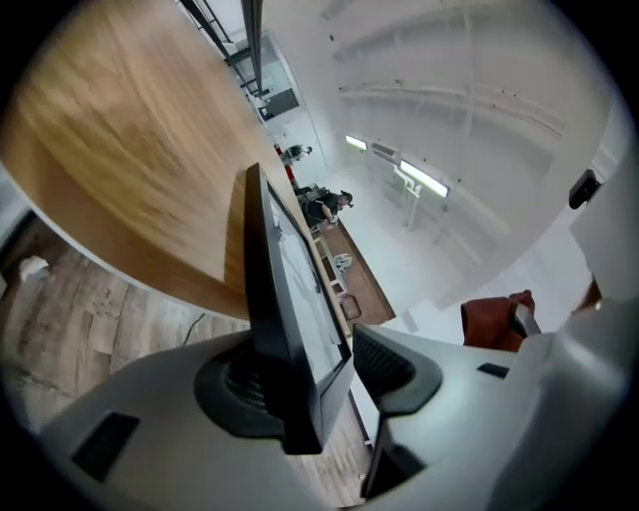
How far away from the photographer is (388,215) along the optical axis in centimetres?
411.5

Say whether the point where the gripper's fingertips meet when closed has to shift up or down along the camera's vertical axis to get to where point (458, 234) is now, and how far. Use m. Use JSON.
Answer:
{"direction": "up", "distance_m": 0.449}

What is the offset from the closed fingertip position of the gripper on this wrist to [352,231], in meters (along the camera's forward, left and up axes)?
(4.134, -0.993, 0.687)

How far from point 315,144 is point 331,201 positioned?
434.9 cm

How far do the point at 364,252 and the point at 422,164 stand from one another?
2518 mm

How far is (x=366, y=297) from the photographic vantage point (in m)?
3.21

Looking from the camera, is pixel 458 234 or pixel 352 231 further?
pixel 352 231

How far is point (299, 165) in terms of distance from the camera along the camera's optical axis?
5.62 meters

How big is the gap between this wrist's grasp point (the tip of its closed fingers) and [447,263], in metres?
4.11

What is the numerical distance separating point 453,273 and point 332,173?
5803 mm

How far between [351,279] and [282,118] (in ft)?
22.02

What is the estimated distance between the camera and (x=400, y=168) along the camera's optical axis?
9.143ft

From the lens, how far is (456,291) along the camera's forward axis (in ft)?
5.62

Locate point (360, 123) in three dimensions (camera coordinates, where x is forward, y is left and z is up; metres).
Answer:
(4.007, -1.425, 4.323)

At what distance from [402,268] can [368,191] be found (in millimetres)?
2998

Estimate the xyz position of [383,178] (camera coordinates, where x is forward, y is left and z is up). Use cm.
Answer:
(425.8, -207.3, 236.6)

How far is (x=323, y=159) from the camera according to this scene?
5.73 meters

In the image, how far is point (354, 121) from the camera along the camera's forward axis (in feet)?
13.88

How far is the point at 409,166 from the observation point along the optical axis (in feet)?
8.23

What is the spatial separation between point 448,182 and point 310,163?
505.8cm

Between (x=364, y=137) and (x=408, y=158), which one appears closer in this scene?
(x=408, y=158)

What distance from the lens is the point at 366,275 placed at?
3475 millimetres

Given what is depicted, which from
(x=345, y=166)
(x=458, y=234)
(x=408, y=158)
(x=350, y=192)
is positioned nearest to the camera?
(x=458, y=234)

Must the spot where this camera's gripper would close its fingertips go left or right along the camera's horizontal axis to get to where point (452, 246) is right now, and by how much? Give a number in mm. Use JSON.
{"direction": "right", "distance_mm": 2991}

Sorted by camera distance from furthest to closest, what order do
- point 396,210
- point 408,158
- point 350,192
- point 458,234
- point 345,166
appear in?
point 345,166 → point 350,192 → point 396,210 → point 408,158 → point 458,234

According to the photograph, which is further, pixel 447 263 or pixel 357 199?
pixel 357 199

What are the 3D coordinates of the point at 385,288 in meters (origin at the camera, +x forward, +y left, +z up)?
(3.139, -1.504, -0.798)
